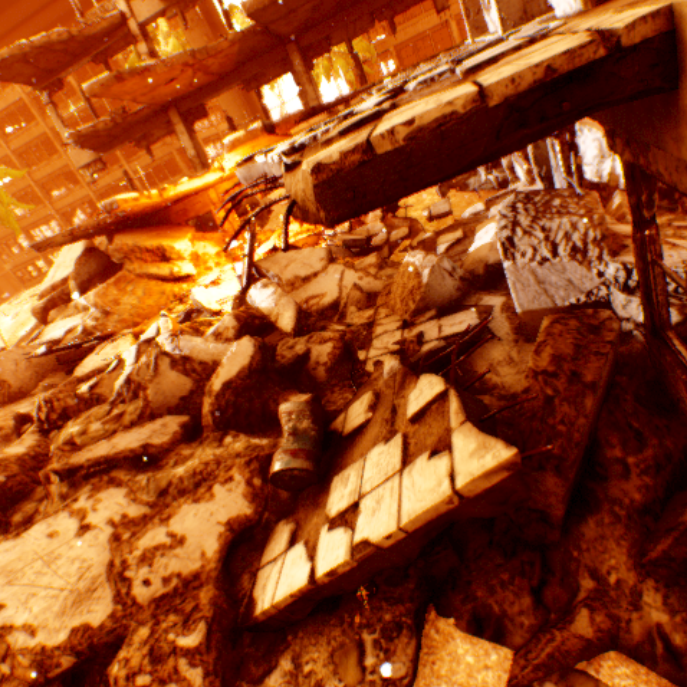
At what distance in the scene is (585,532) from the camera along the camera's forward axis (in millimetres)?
3916

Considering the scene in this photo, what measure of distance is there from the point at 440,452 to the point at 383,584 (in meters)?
1.73

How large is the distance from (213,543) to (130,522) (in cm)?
111

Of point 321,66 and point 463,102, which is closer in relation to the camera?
point 463,102

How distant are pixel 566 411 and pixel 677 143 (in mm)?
2160

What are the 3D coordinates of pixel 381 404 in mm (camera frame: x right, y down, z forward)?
(428, 669, 5075)

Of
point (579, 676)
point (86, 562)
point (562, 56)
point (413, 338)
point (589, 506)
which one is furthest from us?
point (413, 338)

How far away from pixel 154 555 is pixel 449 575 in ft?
9.92

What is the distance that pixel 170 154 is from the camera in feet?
135

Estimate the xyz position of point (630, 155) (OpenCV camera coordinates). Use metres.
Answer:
(2.06, -1.34, 3.20)

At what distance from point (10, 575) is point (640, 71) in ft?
21.7

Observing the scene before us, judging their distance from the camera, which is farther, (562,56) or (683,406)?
(683,406)

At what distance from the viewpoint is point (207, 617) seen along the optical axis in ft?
13.8

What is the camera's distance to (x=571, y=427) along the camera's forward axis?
3616mm

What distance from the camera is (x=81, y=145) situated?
16736 mm

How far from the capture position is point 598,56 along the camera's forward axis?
1906mm

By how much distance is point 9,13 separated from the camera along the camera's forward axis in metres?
27.1

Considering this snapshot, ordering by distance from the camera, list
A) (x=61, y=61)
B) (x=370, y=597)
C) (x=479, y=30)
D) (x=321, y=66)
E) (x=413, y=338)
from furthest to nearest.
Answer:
(x=321, y=66) > (x=61, y=61) > (x=479, y=30) > (x=413, y=338) > (x=370, y=597)

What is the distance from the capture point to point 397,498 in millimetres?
3566

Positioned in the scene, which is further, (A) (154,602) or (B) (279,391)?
(B) (279,391)

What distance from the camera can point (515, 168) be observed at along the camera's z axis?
10709 mm

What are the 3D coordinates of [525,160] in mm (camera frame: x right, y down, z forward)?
(4339, -4363, 10704)

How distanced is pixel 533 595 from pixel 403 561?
1.39 meters
